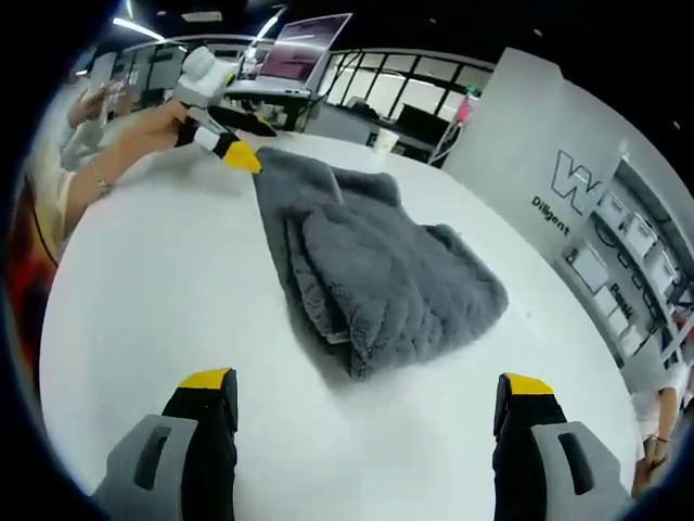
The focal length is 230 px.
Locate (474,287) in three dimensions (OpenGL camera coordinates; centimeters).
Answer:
(13.3, -1.9, -23.9)

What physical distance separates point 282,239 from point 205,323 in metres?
0.11

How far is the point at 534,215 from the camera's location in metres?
1.88

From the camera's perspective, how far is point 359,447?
0.11 metres

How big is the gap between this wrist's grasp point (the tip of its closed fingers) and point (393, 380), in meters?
0.04

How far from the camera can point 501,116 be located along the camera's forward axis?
1.78 m

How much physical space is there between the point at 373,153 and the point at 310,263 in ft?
2.06

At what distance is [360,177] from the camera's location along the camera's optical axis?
353mm

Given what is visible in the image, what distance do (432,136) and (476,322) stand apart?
314.6cm

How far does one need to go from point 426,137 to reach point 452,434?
3.28 m

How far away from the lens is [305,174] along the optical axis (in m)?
0.32

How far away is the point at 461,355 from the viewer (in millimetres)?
193

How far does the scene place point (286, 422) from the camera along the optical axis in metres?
0.11

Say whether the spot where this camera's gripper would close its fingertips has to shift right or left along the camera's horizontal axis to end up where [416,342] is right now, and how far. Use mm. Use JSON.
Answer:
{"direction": "right", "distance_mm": 34}

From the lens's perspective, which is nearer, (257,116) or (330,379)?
(330,379)

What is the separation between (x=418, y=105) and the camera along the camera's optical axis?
125.23 inches

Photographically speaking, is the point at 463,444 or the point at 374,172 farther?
the point at 374,172

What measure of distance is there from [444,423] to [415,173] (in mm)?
718

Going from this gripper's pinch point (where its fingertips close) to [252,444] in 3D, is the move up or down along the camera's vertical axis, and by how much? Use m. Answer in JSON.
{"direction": "down", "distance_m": 0.040}

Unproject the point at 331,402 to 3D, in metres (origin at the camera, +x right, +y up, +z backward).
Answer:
(-0.017, -0.083, -0.127)

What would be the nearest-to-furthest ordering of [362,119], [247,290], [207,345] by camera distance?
[207,345]
[247,290]
[362,119]

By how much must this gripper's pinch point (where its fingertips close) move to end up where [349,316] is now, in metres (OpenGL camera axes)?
(-0.017, 0.026, -0.015)

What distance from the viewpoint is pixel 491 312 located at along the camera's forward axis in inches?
8.90

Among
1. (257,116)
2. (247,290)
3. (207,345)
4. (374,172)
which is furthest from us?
(374,172)

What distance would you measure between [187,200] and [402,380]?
0.29 m

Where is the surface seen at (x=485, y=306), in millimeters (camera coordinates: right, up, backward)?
(141, -40, -226)

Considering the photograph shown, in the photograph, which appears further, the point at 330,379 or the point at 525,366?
the point at 525,366
